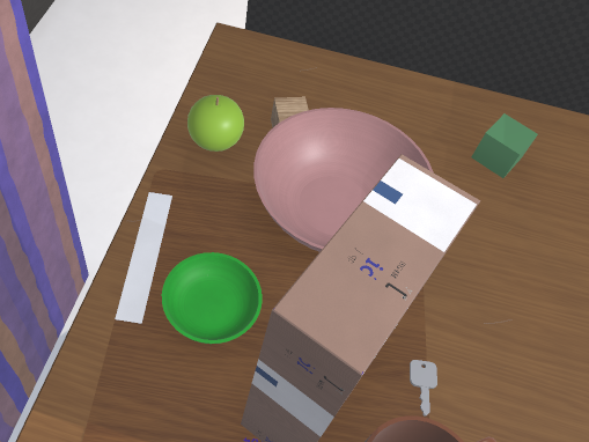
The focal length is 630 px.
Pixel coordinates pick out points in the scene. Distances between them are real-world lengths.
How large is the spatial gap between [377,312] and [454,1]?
753 mm

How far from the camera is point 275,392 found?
42.5 centimetres

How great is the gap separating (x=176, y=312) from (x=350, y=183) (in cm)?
23.6

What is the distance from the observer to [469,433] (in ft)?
1.816

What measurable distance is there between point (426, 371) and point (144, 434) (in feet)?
0.818

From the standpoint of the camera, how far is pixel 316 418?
1.348 feet

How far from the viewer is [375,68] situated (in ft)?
2.594

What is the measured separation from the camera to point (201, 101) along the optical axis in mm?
649

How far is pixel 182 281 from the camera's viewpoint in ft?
1.893

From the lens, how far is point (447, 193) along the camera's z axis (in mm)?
407

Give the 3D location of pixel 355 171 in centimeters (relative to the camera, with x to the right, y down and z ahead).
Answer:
(6.5, -5.3, 68.3)

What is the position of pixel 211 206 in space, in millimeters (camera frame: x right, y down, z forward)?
(-86, -15, 639)

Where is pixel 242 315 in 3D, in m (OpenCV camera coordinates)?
(-0.048, 0.085, 0.571)

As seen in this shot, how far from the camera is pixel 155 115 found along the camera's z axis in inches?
72.44

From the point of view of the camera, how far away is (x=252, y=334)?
56.9 cm
